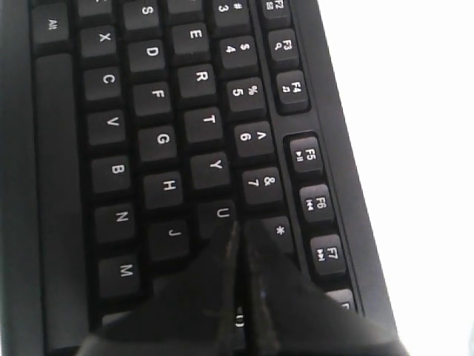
Input: Does the ray from the fingers go within 20 mm of the keyboard seen at 147,112? Write 1 for yes and 0 for no.
Output: 0
Input: Forward gap along the approach axis between gripper tips and the keyboard seen at 147,112? (in millimeters)
Output: around 44 mm
